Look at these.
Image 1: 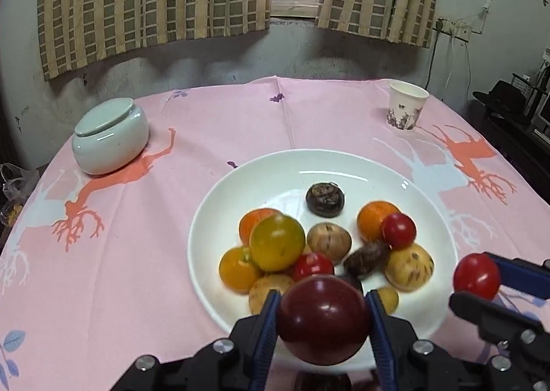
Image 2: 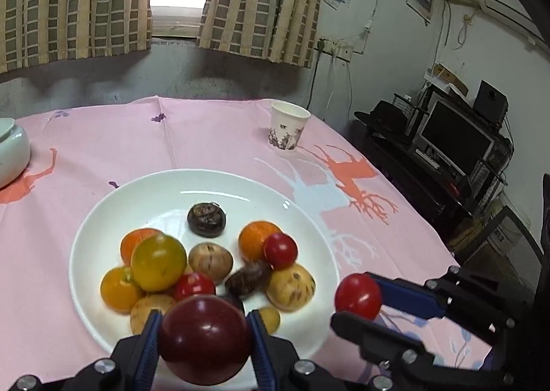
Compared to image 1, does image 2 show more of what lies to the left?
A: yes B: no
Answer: B
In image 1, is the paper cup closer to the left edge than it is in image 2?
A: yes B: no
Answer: B
